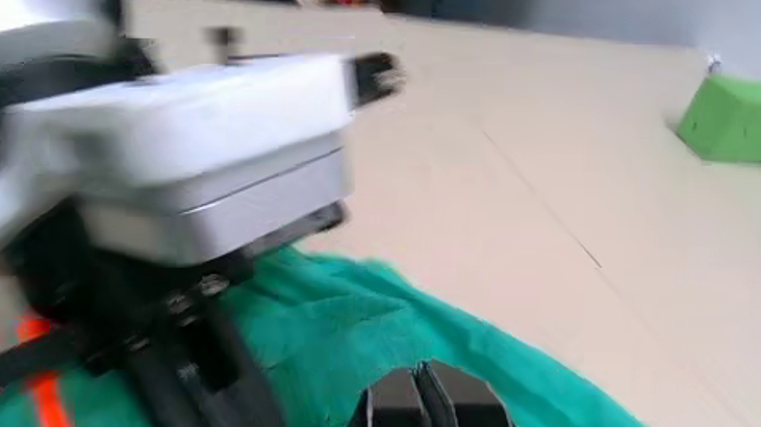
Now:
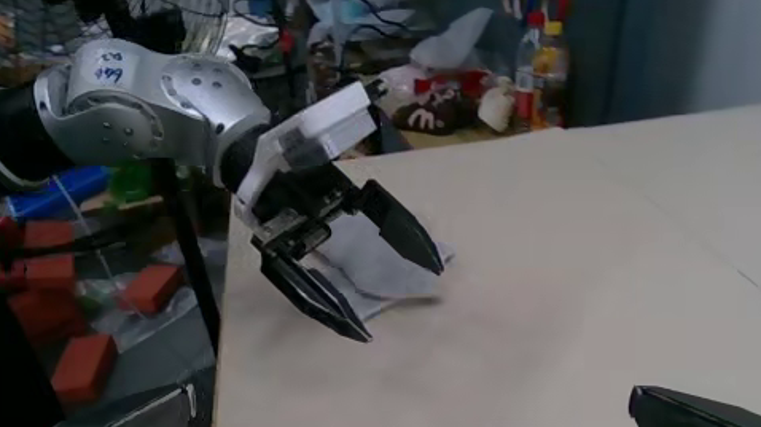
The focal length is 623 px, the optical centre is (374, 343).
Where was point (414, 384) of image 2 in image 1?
hidden
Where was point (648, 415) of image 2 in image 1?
on the gripper
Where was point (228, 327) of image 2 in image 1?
out of view
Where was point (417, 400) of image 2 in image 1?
out of view
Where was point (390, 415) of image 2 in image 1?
out of view
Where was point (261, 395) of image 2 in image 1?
out of view
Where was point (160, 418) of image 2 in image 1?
on the gripper
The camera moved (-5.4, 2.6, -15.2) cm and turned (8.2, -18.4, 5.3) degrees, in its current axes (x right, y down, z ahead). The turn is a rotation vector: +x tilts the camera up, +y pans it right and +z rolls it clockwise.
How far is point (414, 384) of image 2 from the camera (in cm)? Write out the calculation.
Same point in image 1: hidden, so can't triangulate
Estimated depth ≈ 37.8 cm
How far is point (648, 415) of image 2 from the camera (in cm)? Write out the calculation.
Same point in image 1: it moves with the camera, so can't triangulate
Estimated depth ≈ 9.7 cm
